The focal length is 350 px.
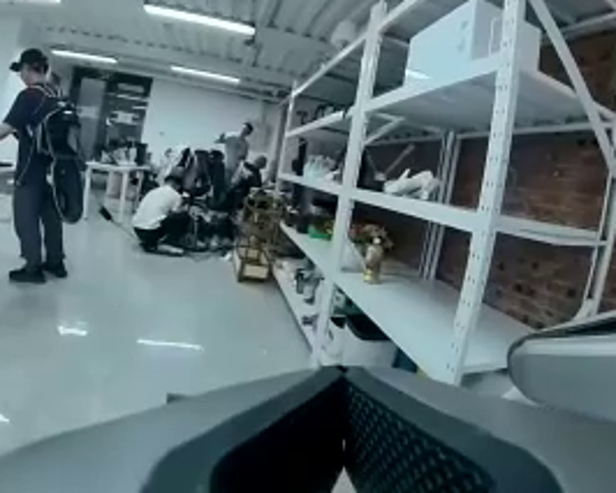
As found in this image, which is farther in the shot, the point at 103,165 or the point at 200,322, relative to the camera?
the point at 103,165

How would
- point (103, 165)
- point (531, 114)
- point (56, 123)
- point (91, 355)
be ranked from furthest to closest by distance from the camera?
point (103, 165) → point (56, 123) → point (91, 355) → point (531, 114)

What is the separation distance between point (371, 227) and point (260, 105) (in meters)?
3.980

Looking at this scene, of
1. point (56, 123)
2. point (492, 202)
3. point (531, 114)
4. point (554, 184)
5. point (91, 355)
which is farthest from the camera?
point (56, 123)

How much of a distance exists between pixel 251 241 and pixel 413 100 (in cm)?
243.1

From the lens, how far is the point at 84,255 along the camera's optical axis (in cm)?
295.2

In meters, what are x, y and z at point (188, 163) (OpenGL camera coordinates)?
(-1.897, 1.281, -5.307)

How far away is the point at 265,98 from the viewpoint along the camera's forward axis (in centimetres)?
532.8

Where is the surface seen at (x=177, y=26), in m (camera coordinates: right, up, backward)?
(-1.852, 2.935, -4.096)

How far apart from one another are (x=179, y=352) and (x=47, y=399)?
71.8cm

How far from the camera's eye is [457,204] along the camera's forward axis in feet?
5.776

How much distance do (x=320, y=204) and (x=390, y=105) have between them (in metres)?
2.035

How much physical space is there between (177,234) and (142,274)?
0.886 meters

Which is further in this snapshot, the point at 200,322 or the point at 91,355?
the point at 200,322

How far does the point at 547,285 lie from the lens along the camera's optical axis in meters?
1.243

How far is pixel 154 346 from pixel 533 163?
211.5cm

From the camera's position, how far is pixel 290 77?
5.051 m

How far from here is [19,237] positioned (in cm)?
218.0

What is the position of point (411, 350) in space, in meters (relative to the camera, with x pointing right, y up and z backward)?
(0.305, -0.321, -1.021)

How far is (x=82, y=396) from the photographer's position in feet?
4.351

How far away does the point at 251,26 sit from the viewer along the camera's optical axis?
3240 millimetres

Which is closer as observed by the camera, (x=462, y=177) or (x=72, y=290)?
(x=462, y=177)

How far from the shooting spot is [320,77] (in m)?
2.568
